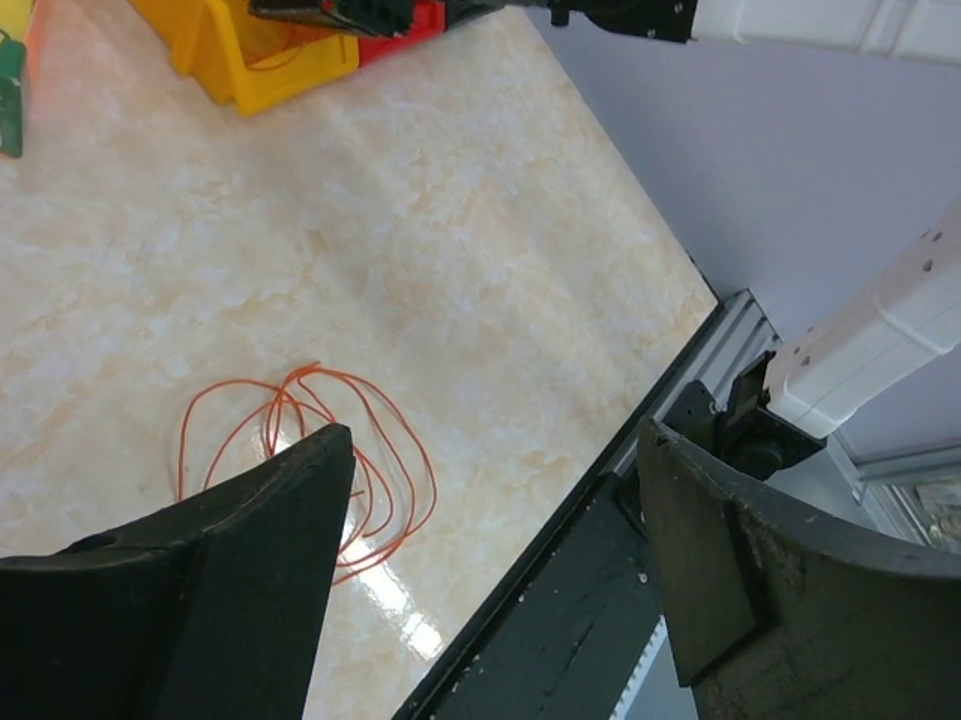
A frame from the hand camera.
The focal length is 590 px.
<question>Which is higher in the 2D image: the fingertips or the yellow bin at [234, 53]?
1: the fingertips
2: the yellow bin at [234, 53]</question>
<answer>2</answer>
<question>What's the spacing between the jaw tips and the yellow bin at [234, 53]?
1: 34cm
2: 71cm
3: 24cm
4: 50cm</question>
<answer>1</answer>
